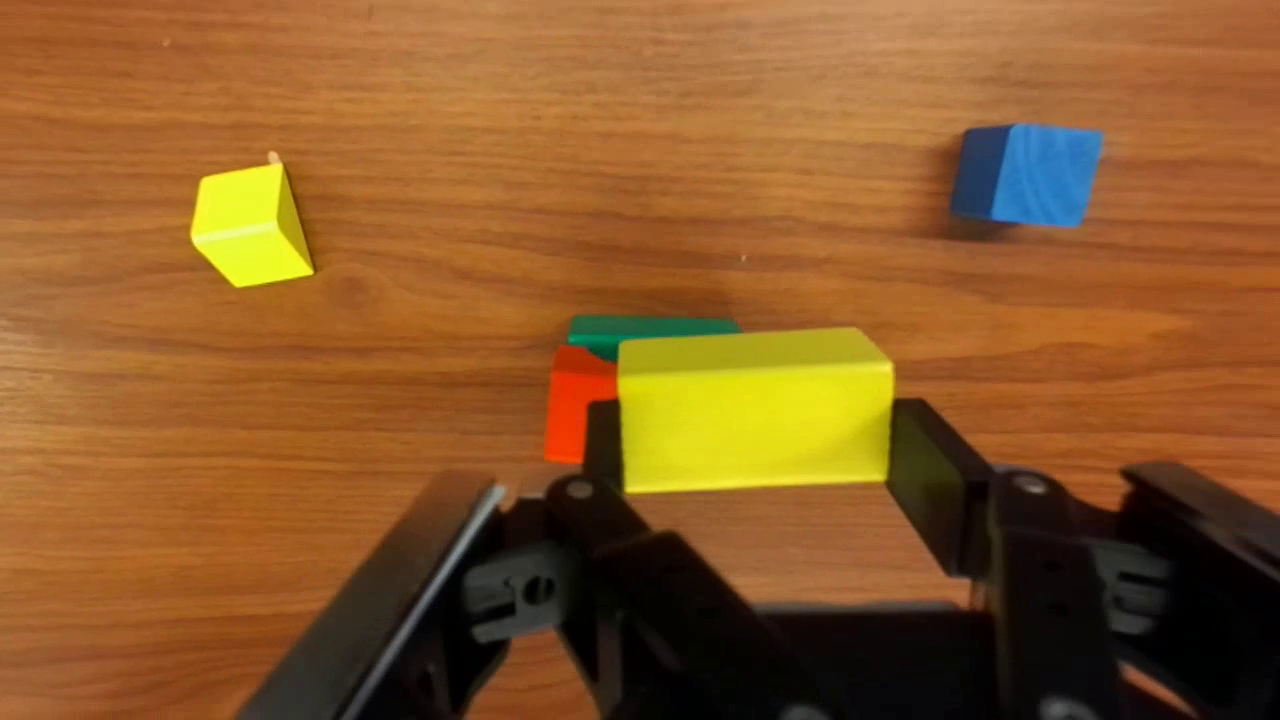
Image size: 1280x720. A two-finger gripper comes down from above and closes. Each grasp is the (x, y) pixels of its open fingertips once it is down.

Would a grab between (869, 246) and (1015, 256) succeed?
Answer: No

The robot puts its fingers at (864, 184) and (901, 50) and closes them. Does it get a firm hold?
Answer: No

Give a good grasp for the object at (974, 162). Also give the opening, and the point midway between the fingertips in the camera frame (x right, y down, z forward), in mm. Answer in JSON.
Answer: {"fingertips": [[990, 237], [1027, 108]], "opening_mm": 44, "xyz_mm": [126, -65, 252]}

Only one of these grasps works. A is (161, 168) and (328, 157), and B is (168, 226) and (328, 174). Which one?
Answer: B

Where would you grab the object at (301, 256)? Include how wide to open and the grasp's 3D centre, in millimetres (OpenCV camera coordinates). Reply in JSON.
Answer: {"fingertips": [[165, 239], [350, 213]], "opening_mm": 66, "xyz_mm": [-134, -48, 257]}

